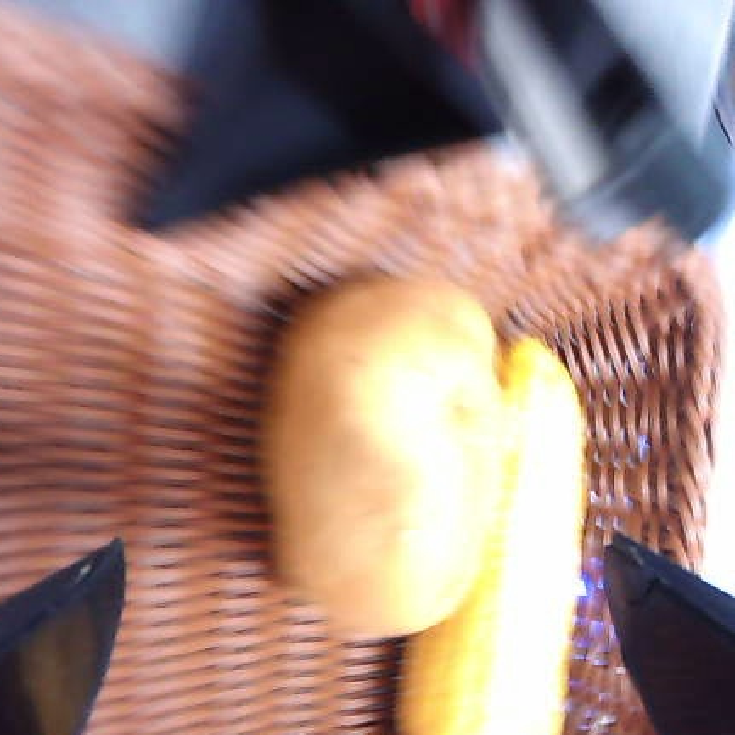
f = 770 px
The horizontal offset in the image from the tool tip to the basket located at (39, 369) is 8.1 cm to the left.
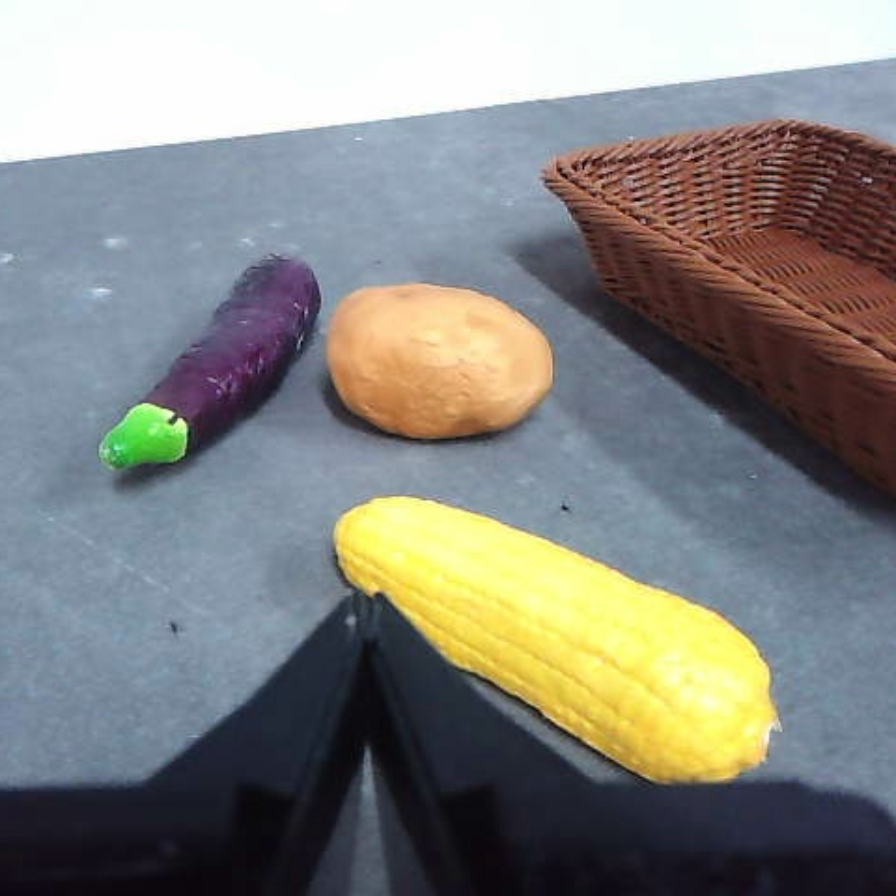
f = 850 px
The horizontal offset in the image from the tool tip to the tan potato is 2.6 cm to the right.
